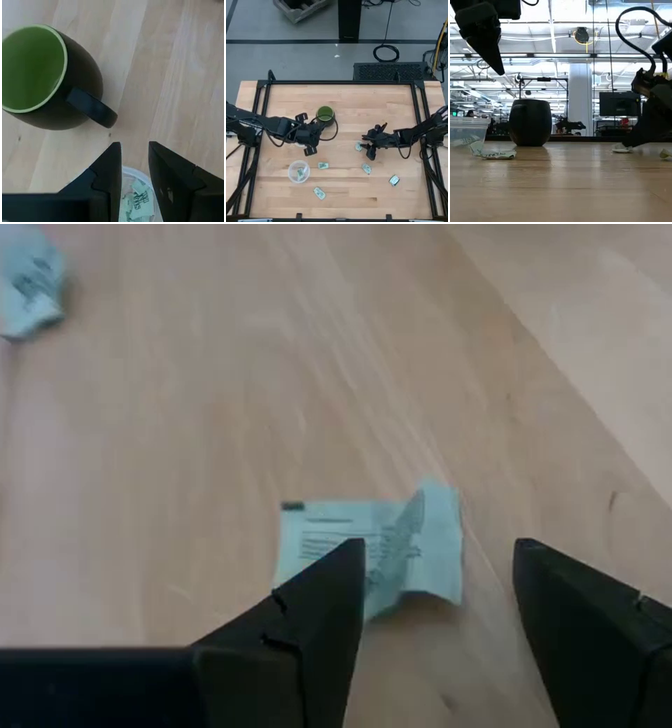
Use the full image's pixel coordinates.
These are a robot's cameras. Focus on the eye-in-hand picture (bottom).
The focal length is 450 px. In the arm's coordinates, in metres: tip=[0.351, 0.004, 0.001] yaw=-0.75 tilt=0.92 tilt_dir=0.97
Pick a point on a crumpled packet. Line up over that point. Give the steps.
Crumpled packet: pixel (392, 549)
Where the gripper would land: (439, 559)
Gap right in the picture ≈ -0.012 m
Gap up in the picture ≈ 0.004 m
Picture right, in the arm's axes = (cos(yaw), sin(yaw)) = (cos(-0.75), sin(-0.75)) = (0.732, -0.682)
Picture up, in the arm's axes = (-sin(yaw), cos(yaw)) = (0.682, 0.732)
Move = gap right × picture right + gap up × picture up = -0.012 × (0.732, -0.682) + 0.004 × (0.682, 0.732) = (-0.006, 0.011) m
Goal = tip + move = (0.351, 0.004) + (-0.006, 0.011) = (0.345, 0.015) m
Distance to move = √((-0.006)² + 0.011²) = 0.013 m
Lined up to begin with (within 0.02 m)? 0.013 < 0.02, so yes
